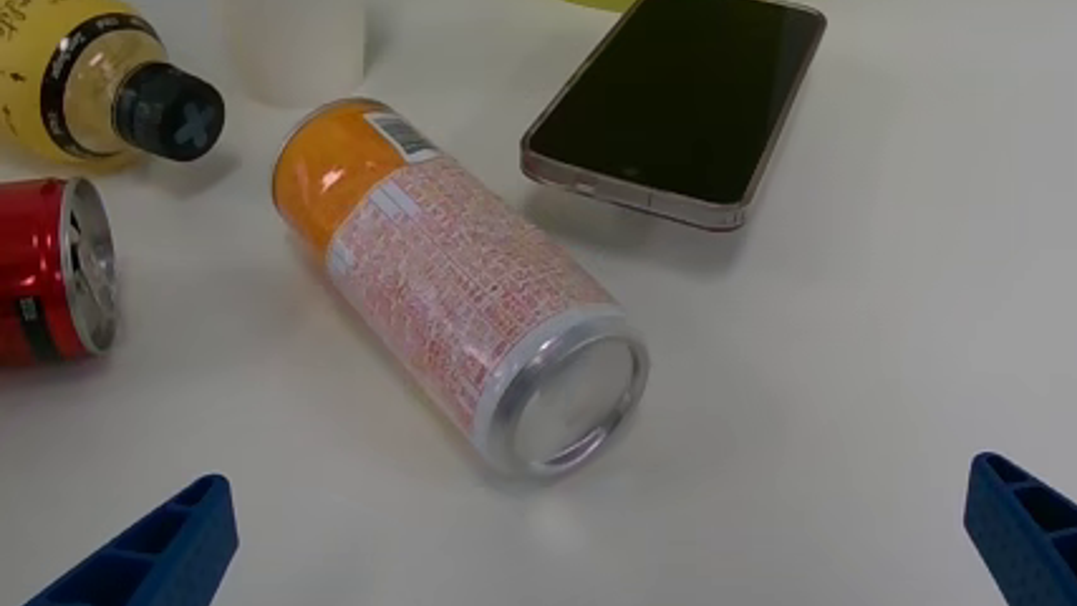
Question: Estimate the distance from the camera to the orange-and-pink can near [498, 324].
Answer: Roughly 24.8 cm.

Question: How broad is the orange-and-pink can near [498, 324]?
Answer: Roughly 5.2 cm.

